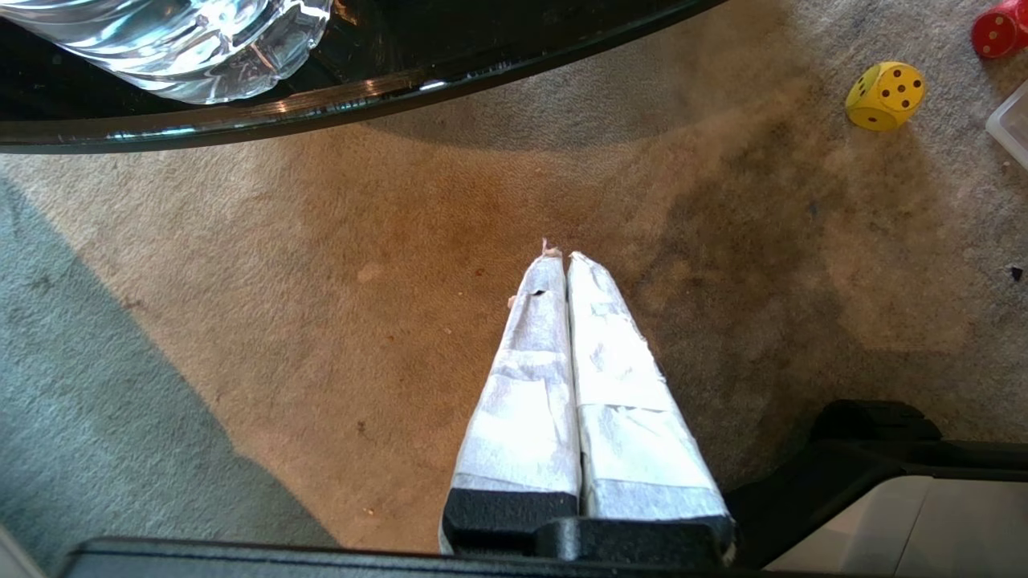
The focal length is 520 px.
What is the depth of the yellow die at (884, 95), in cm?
53.7
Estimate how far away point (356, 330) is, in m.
0.597
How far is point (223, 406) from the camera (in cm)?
60.3
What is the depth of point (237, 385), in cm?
60.2
